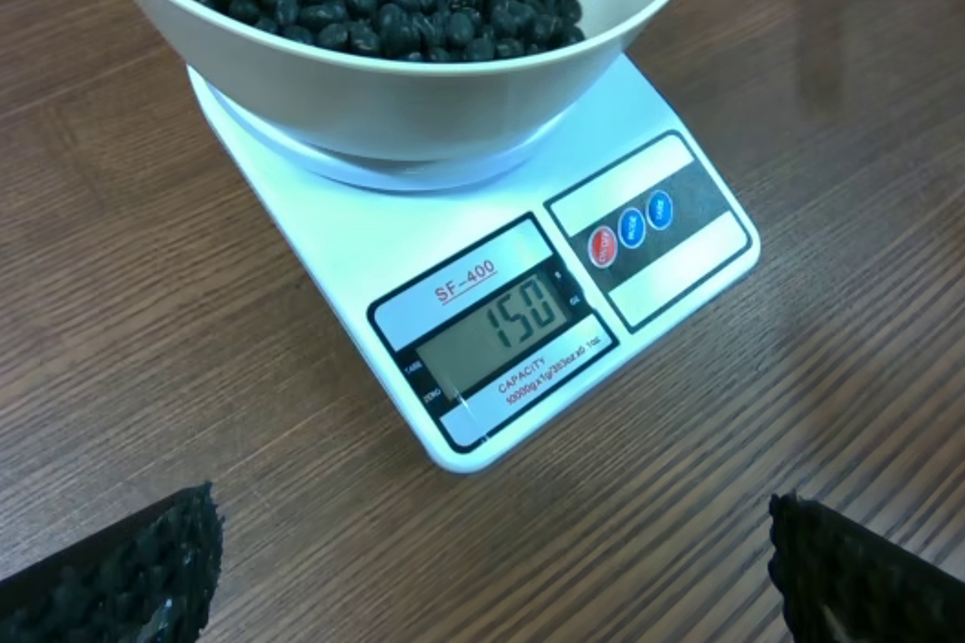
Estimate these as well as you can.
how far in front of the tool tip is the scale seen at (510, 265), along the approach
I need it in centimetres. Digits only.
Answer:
11.8
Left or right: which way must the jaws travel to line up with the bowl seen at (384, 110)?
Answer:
left
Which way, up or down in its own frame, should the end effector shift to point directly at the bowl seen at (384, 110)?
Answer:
up
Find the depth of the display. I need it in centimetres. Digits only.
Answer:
19.7
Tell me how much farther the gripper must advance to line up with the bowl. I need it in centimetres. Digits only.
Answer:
7.3
